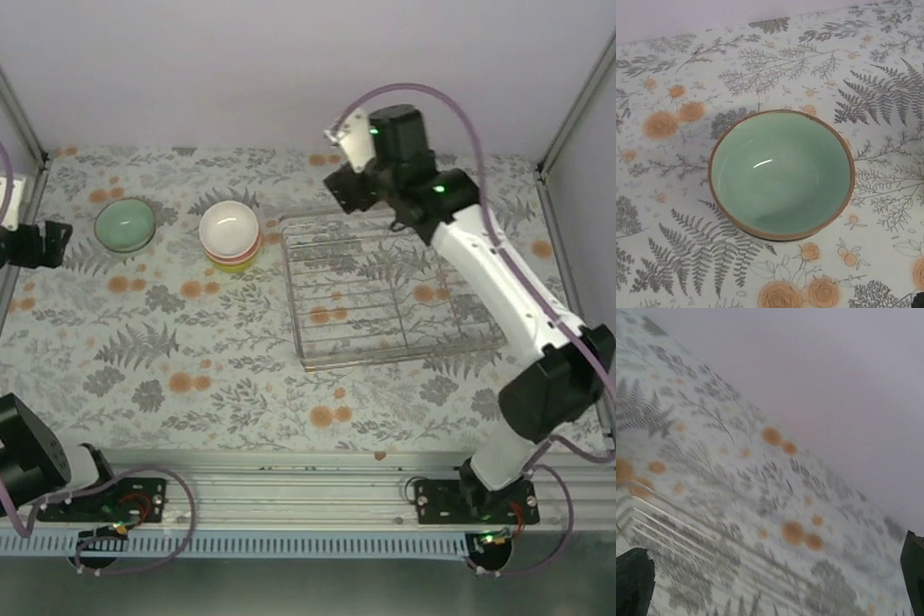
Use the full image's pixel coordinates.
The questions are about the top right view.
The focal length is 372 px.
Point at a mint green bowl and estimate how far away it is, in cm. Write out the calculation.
Position in the image: (781, 173)
Endpoints: (723, 213), (840, 136)
Size in the image = √((840 - 723)² + (213 - 136)²) = 140 px
Physical size ≈ 12.0 cm
Depth = focal length · physical size / size in the image = 372 · 12.0 / 140 = 31.9 cm
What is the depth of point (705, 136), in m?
0.426
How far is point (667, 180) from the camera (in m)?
0.399
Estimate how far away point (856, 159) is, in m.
0.407
